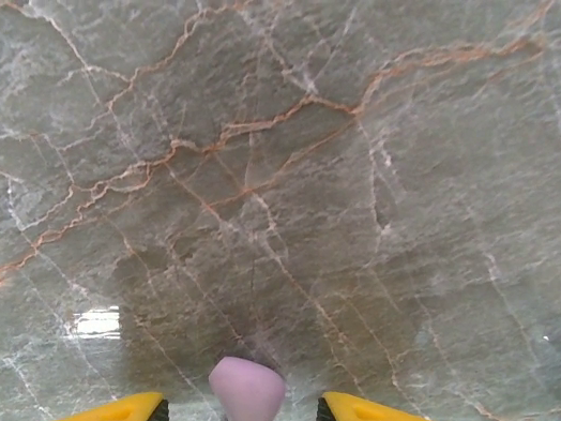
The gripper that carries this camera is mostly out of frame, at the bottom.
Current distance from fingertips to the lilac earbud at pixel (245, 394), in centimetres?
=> 0.7
